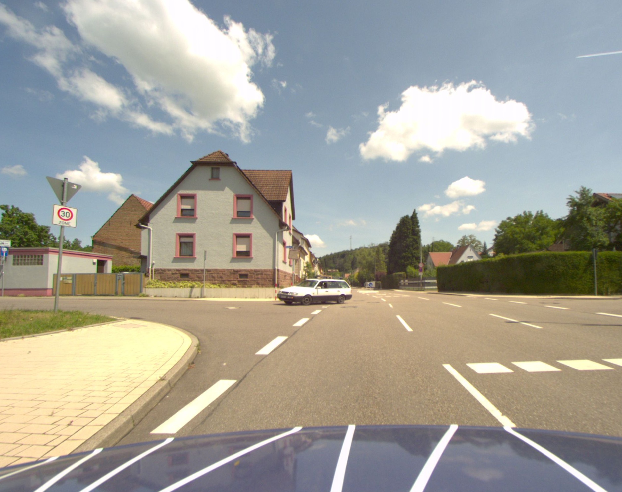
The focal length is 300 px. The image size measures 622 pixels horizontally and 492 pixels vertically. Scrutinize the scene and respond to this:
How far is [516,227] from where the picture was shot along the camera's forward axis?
6108 centimetres

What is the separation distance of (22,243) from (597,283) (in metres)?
59.3

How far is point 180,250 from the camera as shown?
23.6m

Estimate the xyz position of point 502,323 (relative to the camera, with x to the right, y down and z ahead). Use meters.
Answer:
(6.68, 2.68, 9.54)

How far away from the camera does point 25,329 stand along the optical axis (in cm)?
836

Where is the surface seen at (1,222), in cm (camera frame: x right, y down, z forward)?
(-3677, -242, 4266)

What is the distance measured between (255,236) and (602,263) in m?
24.0

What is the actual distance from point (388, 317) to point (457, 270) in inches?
708

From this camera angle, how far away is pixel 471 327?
28.9ft

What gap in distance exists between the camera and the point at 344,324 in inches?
375

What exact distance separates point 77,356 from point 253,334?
3613 millimetres

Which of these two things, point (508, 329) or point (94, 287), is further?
point (94, 287)

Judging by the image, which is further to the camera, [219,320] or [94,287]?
[94,287]

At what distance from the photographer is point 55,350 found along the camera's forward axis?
6735 mm

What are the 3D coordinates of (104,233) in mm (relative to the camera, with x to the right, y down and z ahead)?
(-20767, -1004, 34605)

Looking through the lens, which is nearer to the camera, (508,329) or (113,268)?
(508,329)

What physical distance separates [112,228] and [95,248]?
2.64 meters

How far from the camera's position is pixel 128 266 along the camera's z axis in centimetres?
3394

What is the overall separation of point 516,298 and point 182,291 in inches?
921

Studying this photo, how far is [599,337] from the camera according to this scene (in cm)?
676

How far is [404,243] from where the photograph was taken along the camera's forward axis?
5424 cm

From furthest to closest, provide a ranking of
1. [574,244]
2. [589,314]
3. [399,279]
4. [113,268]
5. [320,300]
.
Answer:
[399,279]
[113,268]
[574,244]
[320,300]
[589,314]

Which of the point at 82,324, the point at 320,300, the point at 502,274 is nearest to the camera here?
the point at 82,324
